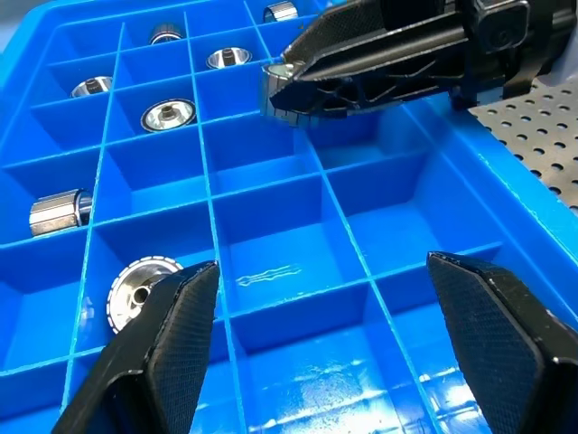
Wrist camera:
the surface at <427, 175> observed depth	6.8 in
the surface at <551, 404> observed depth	2.4 in
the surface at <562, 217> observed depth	4.5 in
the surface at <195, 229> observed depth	6.6 in
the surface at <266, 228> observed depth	7.0 in
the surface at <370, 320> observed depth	5.5 in
